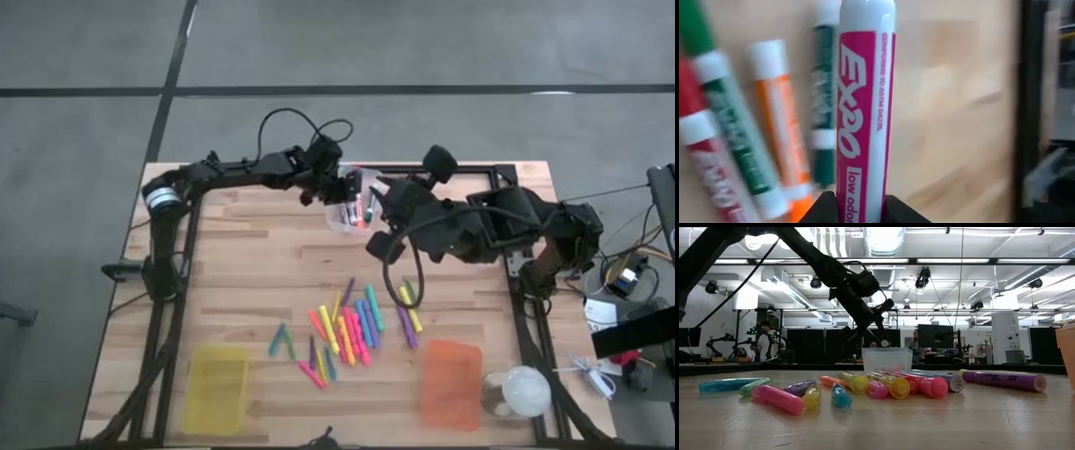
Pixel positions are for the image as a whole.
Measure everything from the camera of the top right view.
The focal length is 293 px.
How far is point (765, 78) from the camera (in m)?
0.17
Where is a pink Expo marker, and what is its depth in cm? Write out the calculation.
Position in the image: (861, 126)
Endpoints: (836, 136), (888, 138)
Span in pixels = √((888 - 836)² + (138 - 136)²) = 52 px
Physical span ≈ 1.5 cm
Distance = focal length × physical span / span in pixels = 293 × 1.5 / 52 = 8.5 cm
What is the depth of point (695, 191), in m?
0.16
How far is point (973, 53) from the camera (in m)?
0.35
